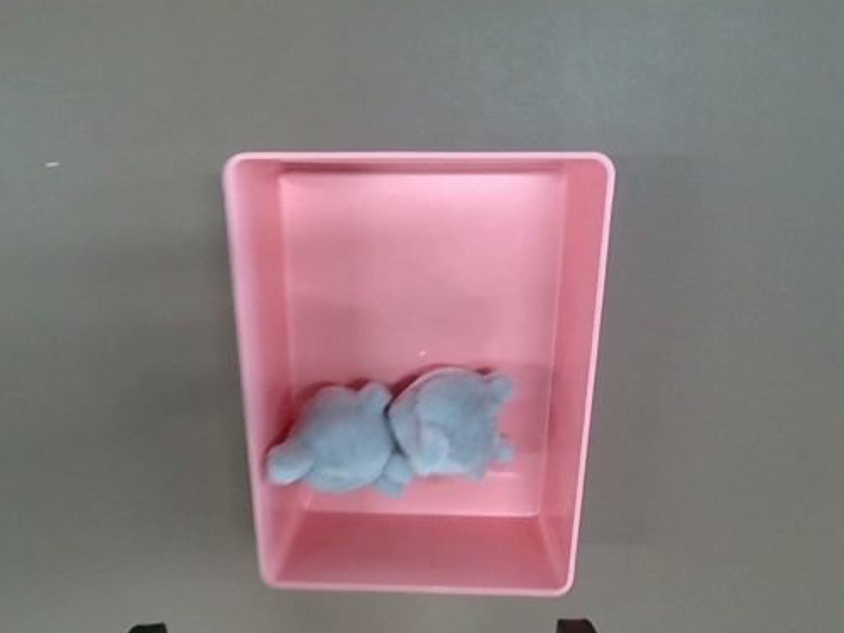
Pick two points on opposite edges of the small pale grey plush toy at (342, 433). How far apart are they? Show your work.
Real size ~ 8.3 cm
Opposite edges: (337, 492), (346, 387)
Size in the image = sqrt((346 - 337)**2 + (492 - 387)**2) = 105 px
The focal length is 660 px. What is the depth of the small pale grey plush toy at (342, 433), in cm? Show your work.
Depth = focal length * real size / size in the image = 660 * 8.3 / 105 = 52.2 cm
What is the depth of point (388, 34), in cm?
45.8
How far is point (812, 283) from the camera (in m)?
0.496
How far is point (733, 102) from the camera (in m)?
0.458
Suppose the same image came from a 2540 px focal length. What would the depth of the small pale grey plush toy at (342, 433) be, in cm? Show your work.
Depth = focal length * real size / size in the image = 2540 * 8.3 / 105 = 200.8 cm
